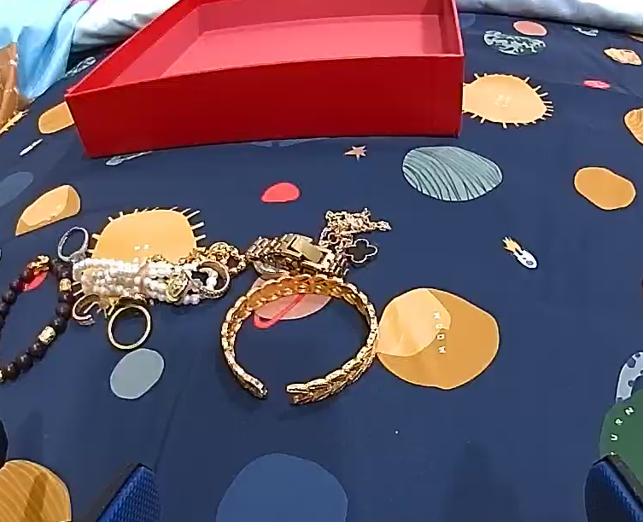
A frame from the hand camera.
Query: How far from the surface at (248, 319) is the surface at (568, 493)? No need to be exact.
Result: about 14 cm
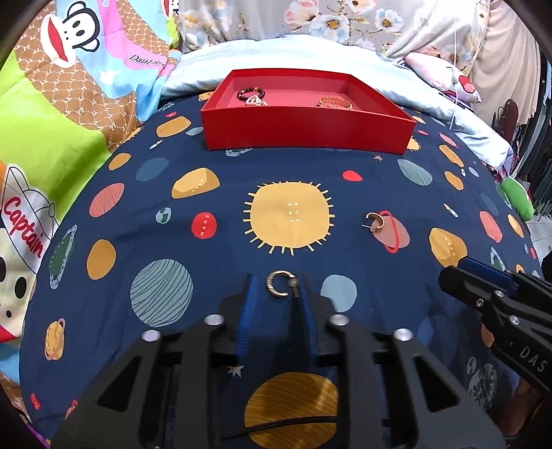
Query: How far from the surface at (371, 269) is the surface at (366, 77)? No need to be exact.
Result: about 51 cm
